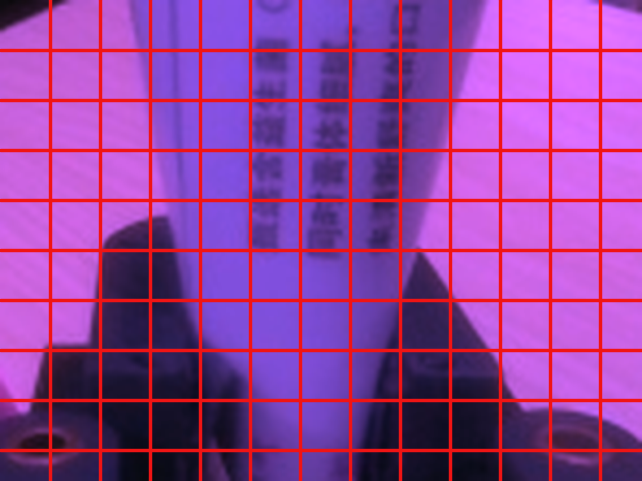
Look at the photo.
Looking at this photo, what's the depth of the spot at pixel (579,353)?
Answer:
323 millimetres.
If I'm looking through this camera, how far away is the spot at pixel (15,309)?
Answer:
353 millimetres.
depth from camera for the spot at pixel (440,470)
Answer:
78 millimetres.
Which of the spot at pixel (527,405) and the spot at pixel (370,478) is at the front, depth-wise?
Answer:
The spot at pixel (370,478).
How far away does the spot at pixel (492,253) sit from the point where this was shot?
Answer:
363 millimetres.
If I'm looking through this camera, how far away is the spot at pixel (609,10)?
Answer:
503 millimetres.
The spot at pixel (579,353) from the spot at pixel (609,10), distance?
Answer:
244 millimetres.
